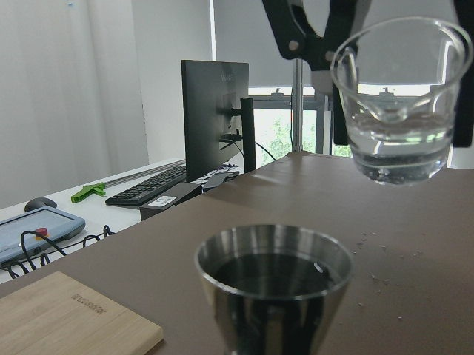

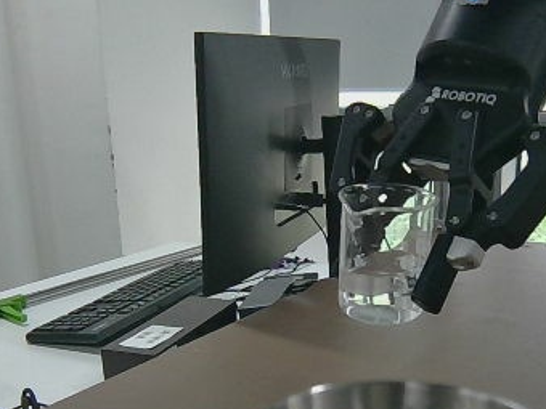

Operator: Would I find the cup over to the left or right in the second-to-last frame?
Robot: Right.
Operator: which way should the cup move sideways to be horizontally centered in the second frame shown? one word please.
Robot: Left.
